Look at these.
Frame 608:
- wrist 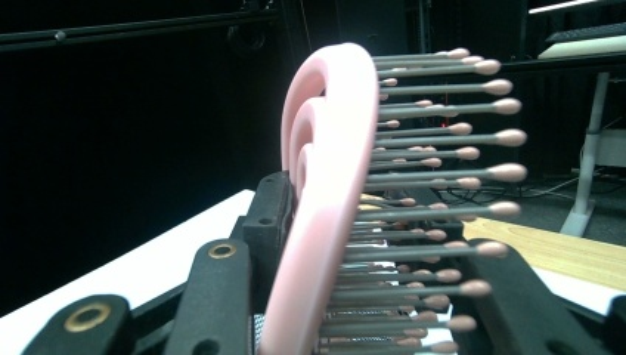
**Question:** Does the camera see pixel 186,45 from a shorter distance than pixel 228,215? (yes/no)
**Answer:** No

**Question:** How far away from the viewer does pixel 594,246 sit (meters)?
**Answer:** 0.331

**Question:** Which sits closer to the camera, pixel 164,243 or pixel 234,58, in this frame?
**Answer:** pixel 164,243

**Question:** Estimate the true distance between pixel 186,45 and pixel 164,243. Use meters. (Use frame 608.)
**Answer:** 0.876

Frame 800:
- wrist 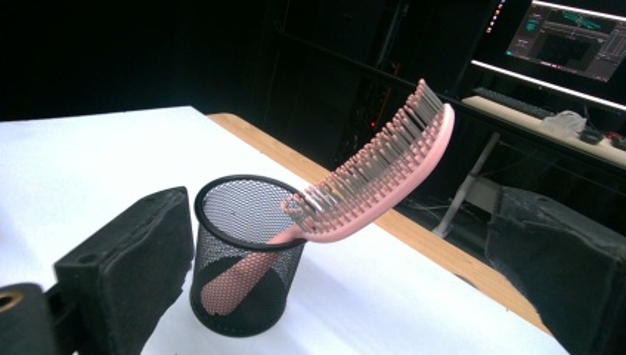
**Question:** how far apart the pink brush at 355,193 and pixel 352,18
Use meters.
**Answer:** 1.402

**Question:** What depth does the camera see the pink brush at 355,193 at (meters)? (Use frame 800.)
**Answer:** 0.188

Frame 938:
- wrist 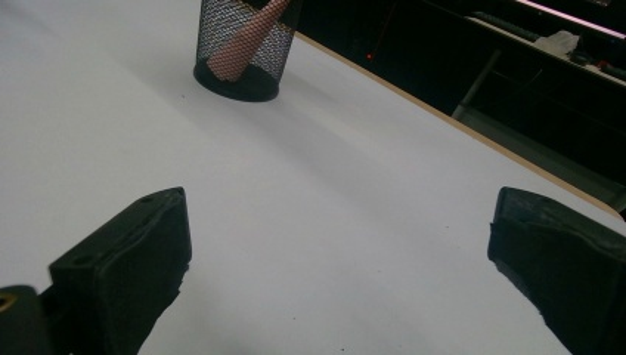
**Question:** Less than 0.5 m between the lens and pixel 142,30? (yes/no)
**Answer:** Yes

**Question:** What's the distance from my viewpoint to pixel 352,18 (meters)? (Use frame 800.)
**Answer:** 1.394

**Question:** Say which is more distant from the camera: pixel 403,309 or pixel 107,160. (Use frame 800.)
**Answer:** pixel 107,160

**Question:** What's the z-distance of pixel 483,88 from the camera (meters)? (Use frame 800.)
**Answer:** 1.371

